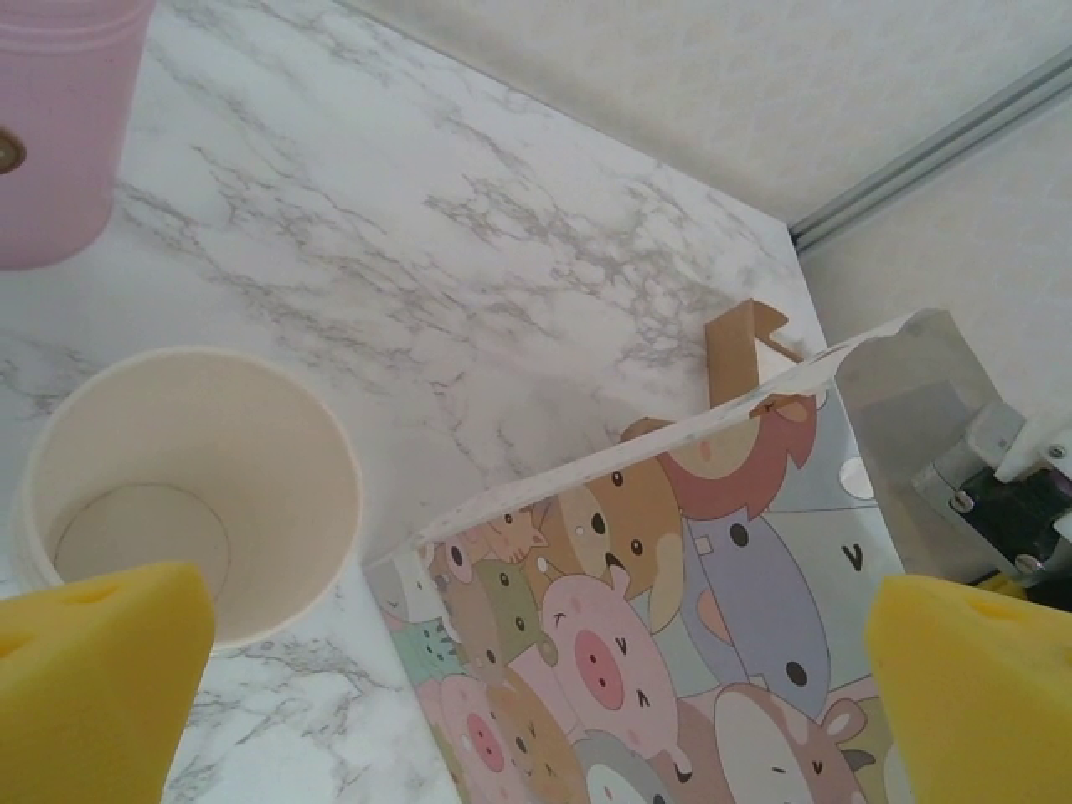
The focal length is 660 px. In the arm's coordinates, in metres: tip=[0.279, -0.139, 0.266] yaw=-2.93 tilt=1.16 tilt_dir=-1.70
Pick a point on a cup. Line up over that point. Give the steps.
Cup: pixel (195, 456)
Where the gripper would land: (171, 708)
Gap right in the picture ≈ -0.028 m (measured in the arm's xy plane; from this camera angle, the point appears right of the landing spot)
Gap up in the picture ≈ 0.081 m
Picture right, in the arm's axes = (cos(yaw), sin(yaw)) = (cos(-2.93), sin(-2.93)) = (-0.978, -0.210)
Picture up, in the arm's axes = (-sin(yaw), cos(yaw)) = (0.210, -0.978)
Move = gap right * picture right + gap up * picture up = -0.028 * (-0.978, -0.210) + 0.081 * (0.210, -0.978) = (0.044, -0.073) m
Goal = tip + move = (0.279, -0.139) + (0.044, -0.073) = (0.323, -0.212) m
Distance to move = sqrt(0.044^2 + (-0.073)^2) = 0.085 m
Lined up before the move (within 0.02 m)? 0.085 >= 0.02, so no
